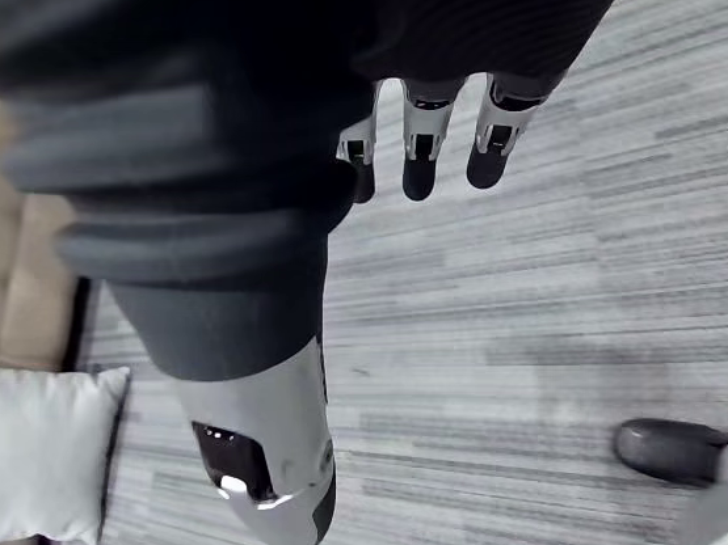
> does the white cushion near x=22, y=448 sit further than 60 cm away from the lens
Yes.
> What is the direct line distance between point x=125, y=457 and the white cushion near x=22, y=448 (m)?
0.208 m.
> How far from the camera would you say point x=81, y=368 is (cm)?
114.4 cm.
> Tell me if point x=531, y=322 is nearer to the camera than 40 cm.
No.
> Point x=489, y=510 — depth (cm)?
54.9 cm.
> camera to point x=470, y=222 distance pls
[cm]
65.8 cm.
